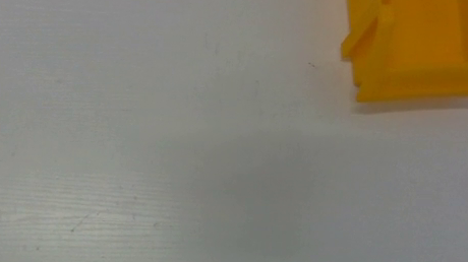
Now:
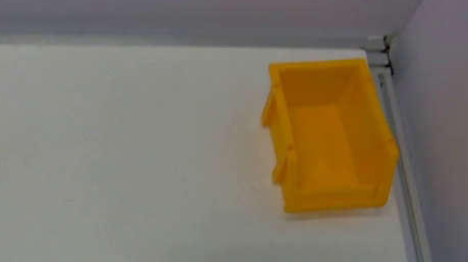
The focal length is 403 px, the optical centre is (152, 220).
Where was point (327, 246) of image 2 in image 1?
[407, 149]
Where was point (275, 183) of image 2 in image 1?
[344, 58]
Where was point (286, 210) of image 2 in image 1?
[359, 99]
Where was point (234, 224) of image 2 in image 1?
[283, 117]
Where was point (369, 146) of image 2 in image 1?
out of view
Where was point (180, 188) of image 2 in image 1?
[211, 64]
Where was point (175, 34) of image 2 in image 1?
out of view
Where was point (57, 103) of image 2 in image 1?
out of view
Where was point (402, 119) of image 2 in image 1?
out of view
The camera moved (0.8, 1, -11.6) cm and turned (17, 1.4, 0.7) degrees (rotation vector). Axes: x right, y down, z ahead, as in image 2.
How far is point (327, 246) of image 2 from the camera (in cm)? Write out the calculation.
Same point in image 1: (407, 149)
Lens distortion: small
Corrected for the turn = (407, 149) rotated by (-17, -1.4, -0.7) degrees = (391, 267)
Disparity in x = 391 − 327 = 64 px
Pixels from centre = 391 − 152 = 239 px
Depth = (focal length × move right − pixels from centre × move ahead) / disparity = (403 × 0.8 − 239 × (-11.6)) / 64 = (322.4 − (-2772.4)) / 64 = 3094.8 / 64 = 48.4 cm
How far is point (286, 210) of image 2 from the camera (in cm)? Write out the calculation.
Same point in image 1: (359, 99)
Lens distortion: small
Corrected for the turn = (359, 99) rotated by (-17, -1.4, -0.7) degrees = (337, 220)
Disparity in x = 337 − 286 = 51 px
Pixels from centre = 337 − 152 = 185 px
Depth = (focal length × move right − pixels from centre × move ahead) / disparity = (403 × 0.8 − 185 × (-11.6)) / 51 = (322.4 − (-2146)) / 51 = 2468.4 / 51 = 48.4 cm
